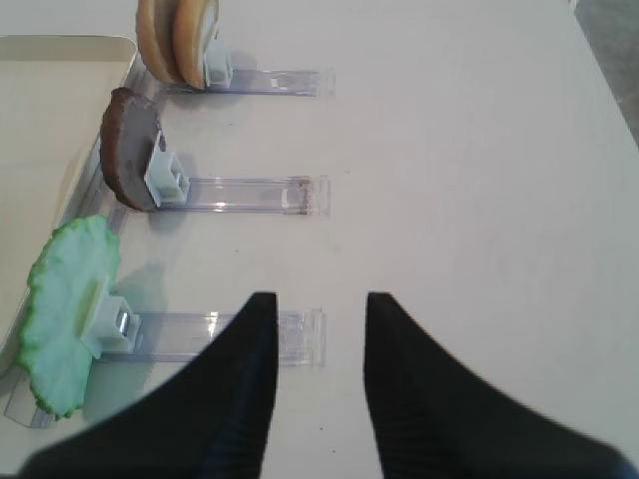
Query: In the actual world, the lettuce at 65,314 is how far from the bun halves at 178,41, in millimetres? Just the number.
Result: 258
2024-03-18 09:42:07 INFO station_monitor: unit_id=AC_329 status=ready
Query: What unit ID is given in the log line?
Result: The unit ID is AC_329.
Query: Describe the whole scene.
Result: Along the left side, tan bun-like pieces, a dark brown patty and a ruffled green leaf-like piece stand upright with white blocks attached to clear plastic strips. A cream-colored tray sits at the left edge, and most of the right side of the pale surface is empty. Two blurry black gripper fingers reach in from the bottom.
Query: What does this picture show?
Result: It shows toy-like burger pieces held upright by white clips on clear plastic strips, with dark gripper fingers in the foreground.
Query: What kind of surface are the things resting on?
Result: They are on a plain, pale, smooth surface like a tabletop.
